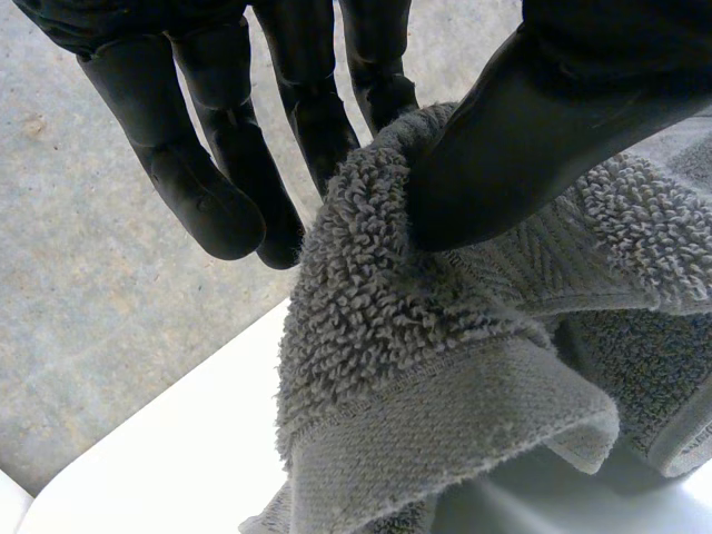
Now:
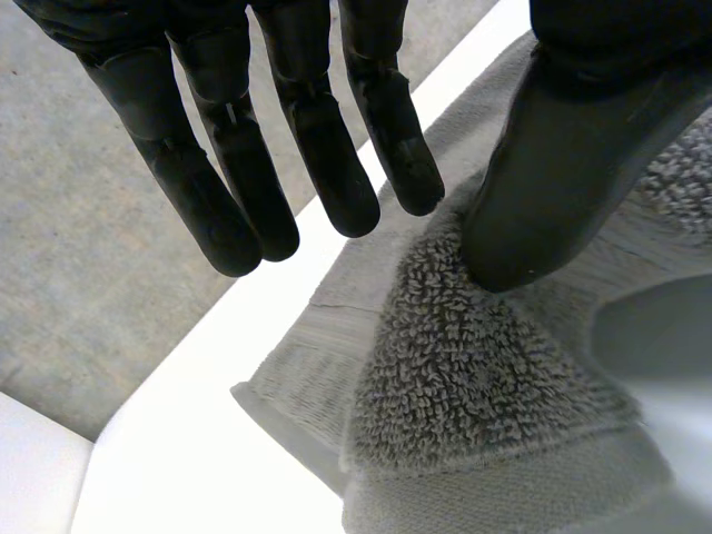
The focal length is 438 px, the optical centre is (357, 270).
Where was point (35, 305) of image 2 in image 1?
[15, 352]
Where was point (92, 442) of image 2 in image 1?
[33, 496]
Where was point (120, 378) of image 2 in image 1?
[77, 434]
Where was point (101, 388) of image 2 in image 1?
[56, 442]
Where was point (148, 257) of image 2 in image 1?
[132, 322]
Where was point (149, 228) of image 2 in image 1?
[140, 296]
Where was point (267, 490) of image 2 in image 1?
out of view
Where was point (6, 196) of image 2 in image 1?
[17, 250]
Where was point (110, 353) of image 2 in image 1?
[74, 408]
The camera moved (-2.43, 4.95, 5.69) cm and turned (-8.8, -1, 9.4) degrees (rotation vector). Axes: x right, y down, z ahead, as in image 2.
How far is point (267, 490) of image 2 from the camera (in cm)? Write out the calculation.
In image 1: out of view, so can't triangulate
Estimated depth ≈ 27.7 cm
